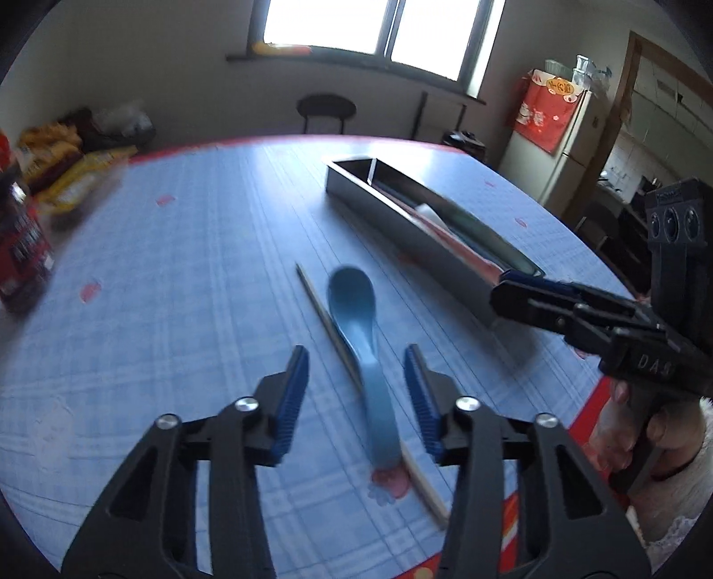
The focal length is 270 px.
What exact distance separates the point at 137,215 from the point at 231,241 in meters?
0.151

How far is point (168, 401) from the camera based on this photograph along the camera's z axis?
0.421ft

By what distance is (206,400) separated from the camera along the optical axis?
137mm

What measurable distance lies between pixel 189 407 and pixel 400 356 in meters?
0.146

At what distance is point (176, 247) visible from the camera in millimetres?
221

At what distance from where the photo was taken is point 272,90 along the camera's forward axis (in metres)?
0.926

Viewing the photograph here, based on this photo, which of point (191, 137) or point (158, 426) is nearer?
point (158, 426)

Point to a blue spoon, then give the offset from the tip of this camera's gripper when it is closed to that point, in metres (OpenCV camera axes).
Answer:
[359,330], offset (0.002, -0.005, 0.054)

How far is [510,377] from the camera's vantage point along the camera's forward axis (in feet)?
0.617

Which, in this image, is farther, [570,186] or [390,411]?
[570,186]

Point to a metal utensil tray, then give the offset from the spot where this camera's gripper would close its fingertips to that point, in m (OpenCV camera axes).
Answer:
(401,218), offset (0.045, -0.100, 0.132)

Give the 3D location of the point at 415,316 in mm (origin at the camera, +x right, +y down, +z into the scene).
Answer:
(47, 24, 218)

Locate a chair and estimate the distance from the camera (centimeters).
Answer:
[328,112], 96.3 centimeters

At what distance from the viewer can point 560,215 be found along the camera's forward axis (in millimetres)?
1661

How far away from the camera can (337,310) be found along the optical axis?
0.641 ft

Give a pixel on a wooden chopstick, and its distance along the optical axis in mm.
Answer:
[330,330], 192 mm

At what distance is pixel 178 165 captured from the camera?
350 mm

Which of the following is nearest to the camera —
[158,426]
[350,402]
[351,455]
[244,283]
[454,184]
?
[158,426]

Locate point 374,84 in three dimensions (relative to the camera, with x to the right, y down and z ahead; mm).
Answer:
(88, -1004, 1099)

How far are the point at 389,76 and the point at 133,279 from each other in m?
1.443

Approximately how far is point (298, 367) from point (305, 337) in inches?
3.37
